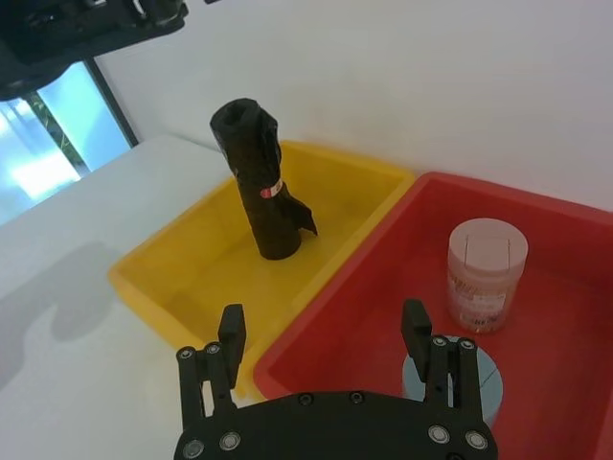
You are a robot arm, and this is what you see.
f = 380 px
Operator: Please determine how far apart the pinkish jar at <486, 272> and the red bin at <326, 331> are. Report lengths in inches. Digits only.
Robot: 4.5
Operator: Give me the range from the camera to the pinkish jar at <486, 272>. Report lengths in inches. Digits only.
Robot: 9.5
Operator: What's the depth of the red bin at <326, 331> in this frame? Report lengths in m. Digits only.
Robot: 0.273
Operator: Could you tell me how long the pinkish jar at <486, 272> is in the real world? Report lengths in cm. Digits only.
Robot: 8.6
